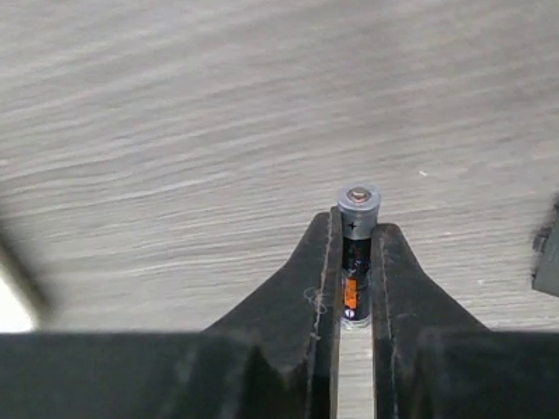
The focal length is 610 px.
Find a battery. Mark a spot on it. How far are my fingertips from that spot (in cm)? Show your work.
Where the fingertips would meet: pixel (358, 236), depth ≈ 14.9 cm
Battery: pixel (360, 194), depth ≈ 13.8 cm
Ahead = object depth − fingertip depth = 13.8 − 14.9 = -1.1 cm
Right of the fingertips ≈ 0.1 cm
Down from the fingertips ≈ -1.1 cm
Total distance = √(ahead² + right² + down²) = √((-1.1)² + 0.1² + (-1.1)²) = 1.6 cm
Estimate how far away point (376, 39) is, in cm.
23.3
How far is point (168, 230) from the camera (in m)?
0.283
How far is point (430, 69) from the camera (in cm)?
22.9
